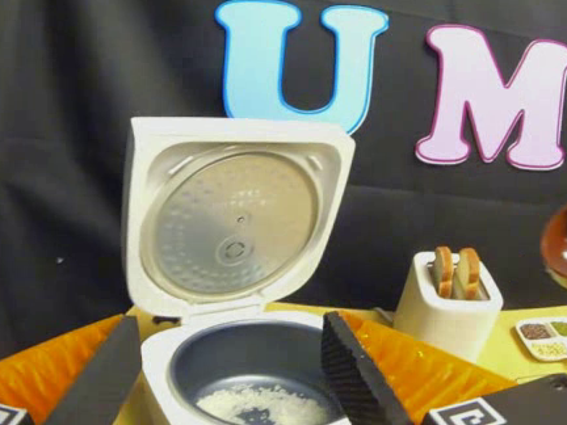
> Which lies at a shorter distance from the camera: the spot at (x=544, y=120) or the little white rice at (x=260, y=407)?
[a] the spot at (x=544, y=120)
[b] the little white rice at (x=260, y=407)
b
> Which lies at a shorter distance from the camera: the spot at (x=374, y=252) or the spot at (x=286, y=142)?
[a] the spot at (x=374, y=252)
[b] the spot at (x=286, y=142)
b
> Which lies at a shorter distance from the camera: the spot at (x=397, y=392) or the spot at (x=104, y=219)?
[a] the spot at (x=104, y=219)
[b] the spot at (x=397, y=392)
b
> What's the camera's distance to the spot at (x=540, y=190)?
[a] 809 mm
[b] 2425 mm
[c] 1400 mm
a
